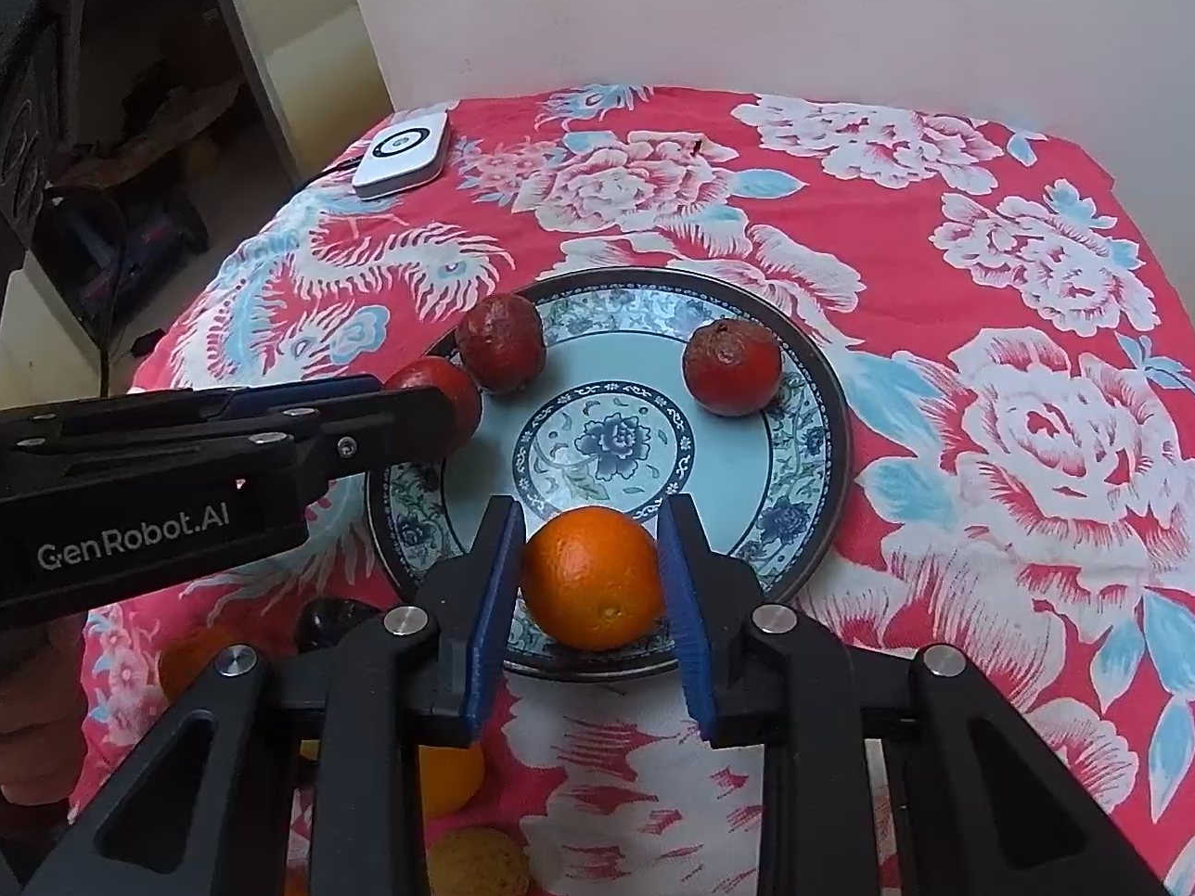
If you start at the orange at x=590, y=577 and move toward the patterned plate at x=610, y=427 in the picture, do you go down or up?
Options: up | down
up
So the gripper opens to 3 in. Is the red apple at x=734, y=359 too wide for it?
Options: No | Yes
No
in the photo, does the orange at x=590, y=577 have to go down or up to get to the red apple?
Options: down | up
up
Would getting the orange at x=590, y=577 to the patterned plate at x=610, y=427 involve moving it closer to the camera or farther from the camera?
Options: closer | farther
farther
